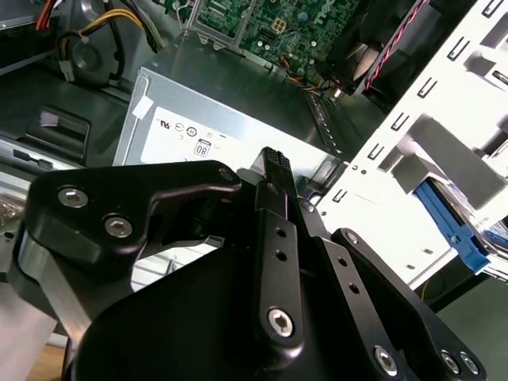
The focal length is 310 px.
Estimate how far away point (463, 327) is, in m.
1.769
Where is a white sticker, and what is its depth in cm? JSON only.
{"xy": [145, 102], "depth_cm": 19.1}
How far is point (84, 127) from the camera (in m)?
0.204
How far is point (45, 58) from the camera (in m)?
0.307
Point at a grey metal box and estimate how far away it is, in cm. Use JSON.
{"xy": [205, 103], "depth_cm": 19.2}
